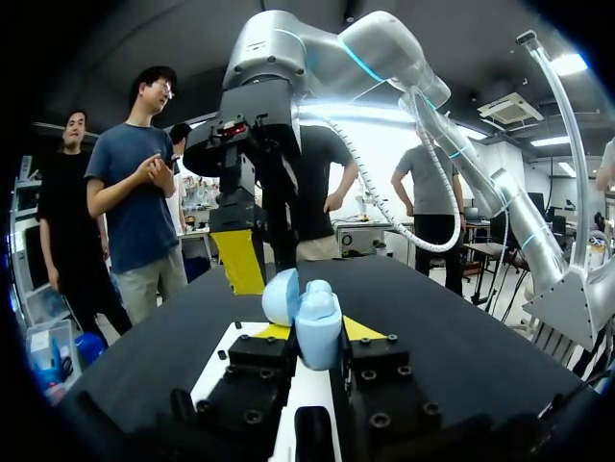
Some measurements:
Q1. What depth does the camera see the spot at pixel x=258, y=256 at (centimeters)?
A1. ~10.5cm.

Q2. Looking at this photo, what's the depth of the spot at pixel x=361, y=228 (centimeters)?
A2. ~230.8cm.

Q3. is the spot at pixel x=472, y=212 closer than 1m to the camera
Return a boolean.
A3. False

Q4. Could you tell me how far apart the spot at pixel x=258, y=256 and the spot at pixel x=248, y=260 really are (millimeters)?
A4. ~7mm.

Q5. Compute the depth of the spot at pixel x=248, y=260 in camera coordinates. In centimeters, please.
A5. ~10.0cm.

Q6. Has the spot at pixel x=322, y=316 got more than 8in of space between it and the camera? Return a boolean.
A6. False

